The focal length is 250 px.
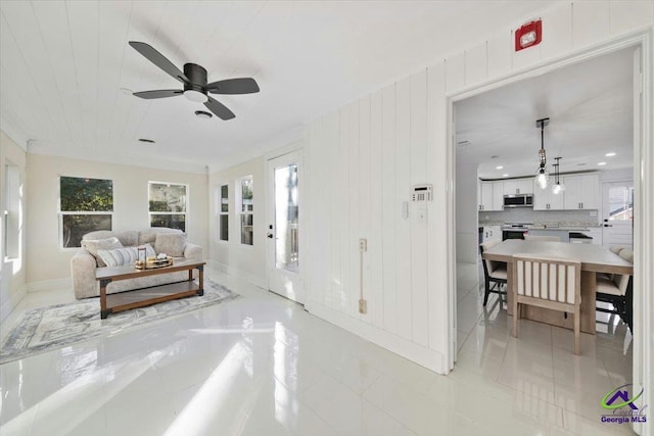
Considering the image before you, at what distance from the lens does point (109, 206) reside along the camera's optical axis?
16.4 ft

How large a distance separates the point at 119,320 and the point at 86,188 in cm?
324

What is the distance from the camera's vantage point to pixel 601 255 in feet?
9.32

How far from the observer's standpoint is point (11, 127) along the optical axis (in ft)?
11.3

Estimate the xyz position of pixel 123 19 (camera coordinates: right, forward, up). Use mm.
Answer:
(-1341, 1649, 1304)

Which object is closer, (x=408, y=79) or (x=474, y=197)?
(x=408, y=79)

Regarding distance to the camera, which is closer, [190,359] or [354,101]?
[190,359]

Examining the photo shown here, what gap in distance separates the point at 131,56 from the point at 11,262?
368cm

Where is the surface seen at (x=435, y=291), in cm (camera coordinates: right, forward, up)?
(91, 209, -61)

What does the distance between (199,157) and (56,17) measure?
390 cm

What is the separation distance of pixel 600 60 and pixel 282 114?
3019 mm

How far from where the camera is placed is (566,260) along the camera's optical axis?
2.36 meters

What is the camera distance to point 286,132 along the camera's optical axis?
3.77 meters

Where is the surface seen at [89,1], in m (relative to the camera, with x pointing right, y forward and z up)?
(-1.42, 1.50, 1.30)

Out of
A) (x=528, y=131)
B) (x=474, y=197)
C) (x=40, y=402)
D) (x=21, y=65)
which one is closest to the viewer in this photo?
(x=40, y=402)

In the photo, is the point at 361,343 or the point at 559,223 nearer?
the point at 361,343

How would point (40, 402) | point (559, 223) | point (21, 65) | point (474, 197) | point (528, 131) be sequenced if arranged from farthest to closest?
point (559, 223) → point (474, 197) → point (528, 131) → point (21, 65) → point (40, 402)

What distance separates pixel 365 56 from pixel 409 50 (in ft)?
1.12

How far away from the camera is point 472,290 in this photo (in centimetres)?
417

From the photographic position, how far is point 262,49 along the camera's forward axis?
1.94 m

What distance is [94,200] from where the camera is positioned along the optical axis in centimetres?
485

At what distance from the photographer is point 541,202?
7.23 m

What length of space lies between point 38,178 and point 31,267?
1.50 metres
